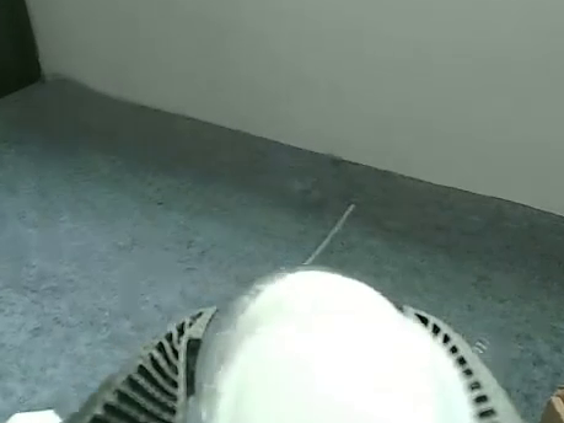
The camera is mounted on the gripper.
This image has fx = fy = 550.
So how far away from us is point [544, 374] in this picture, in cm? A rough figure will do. I'd say 34 centimetres.
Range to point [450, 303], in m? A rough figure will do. I'd say 0.39 metres.
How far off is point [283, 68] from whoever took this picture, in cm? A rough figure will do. Depth: 56 centimetres.
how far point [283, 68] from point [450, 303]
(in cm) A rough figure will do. Close to 30 centimetres.
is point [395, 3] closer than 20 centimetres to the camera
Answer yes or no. No
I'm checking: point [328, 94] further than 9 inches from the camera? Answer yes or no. Yes
